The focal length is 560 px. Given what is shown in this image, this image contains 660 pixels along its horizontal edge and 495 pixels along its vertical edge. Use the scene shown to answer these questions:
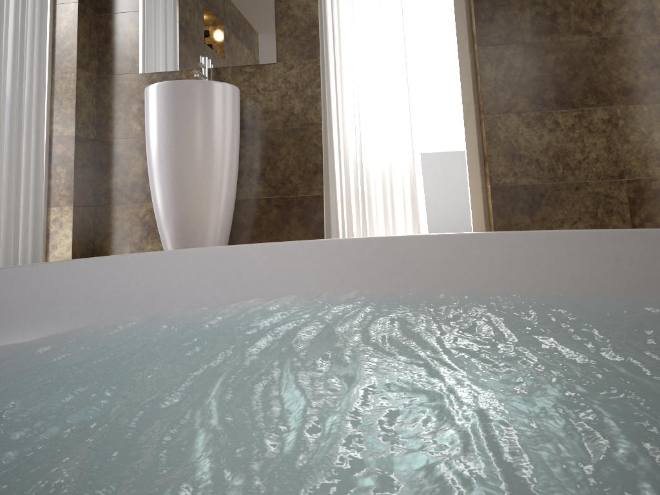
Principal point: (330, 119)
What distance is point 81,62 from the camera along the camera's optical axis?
2946 millimetres

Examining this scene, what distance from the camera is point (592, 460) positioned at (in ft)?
1.50

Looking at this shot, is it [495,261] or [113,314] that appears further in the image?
[495,261]

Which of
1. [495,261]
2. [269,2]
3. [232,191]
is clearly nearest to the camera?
[495,261]

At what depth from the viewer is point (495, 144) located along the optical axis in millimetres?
2780

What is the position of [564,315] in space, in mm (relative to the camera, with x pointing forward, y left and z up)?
(1021, -431, -359)

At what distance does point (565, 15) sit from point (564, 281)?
1.92 metres

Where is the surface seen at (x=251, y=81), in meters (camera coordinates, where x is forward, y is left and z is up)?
(2.98, 0.42, 0.20)

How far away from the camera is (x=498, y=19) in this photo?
2871 millimetres

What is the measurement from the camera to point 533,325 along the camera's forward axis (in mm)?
923

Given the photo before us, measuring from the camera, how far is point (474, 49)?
9.76 feet

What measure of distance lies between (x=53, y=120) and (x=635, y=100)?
9.59 ft

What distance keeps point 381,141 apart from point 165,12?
1.40 meters

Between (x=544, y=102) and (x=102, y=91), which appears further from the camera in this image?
(x=102, y=91)

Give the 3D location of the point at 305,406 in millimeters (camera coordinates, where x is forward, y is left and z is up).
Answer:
(589, 26, -303)

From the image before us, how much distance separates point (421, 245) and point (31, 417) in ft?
3.31

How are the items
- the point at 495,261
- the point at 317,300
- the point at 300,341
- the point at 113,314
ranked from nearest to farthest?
the point at 300,341, the point at 113,314, the point at 317,300, the point at 495,261

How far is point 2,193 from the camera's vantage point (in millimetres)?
2258

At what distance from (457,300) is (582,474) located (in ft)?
2.55

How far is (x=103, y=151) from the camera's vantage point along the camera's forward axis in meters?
3.02

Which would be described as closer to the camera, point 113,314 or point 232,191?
point 113,314

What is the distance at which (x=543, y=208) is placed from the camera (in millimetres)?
2707

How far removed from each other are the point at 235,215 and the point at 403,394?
7.64 feet
